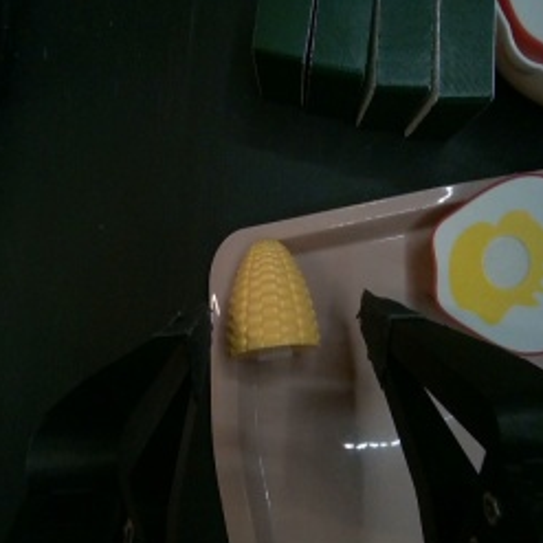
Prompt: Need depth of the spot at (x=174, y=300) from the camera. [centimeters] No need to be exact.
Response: Approximately 18cm

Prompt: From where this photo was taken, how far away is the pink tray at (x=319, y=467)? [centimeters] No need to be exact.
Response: Approximately 16cm

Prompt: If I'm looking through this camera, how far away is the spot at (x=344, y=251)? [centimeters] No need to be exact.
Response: Approximately 17cm

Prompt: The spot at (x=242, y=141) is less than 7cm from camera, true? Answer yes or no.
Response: No

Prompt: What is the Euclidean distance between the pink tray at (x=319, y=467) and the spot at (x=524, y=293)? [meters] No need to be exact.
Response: Approximately 0.11m

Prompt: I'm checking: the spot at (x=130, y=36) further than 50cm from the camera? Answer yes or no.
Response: No

